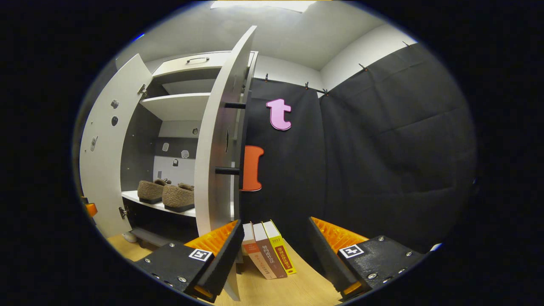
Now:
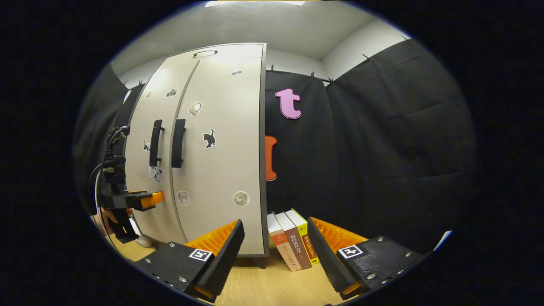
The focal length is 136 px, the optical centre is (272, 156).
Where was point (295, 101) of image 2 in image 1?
[285, 112]
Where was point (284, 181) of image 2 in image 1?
[267, 192]
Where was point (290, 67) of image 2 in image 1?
[285, 76]
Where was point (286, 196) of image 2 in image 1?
[267, 207]
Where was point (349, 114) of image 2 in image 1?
[341, 126]
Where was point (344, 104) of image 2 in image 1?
[336, 116]
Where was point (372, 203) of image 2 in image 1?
[361, 221]
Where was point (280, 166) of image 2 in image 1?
[265, 177]
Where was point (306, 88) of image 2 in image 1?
[299, 98]
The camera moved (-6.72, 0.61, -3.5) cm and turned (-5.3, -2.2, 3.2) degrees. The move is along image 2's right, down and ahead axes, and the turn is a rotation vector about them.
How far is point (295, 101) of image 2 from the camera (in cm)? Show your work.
In image 1: (285, 112)
Lens distortion: too large to triangulate
Depth by eye ≈ 96.3 cm
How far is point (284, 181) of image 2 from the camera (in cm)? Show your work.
In image 1: (267, 192)
Lens distortion: too large to triangulate
Depth by eye ≈ 86.1 cm
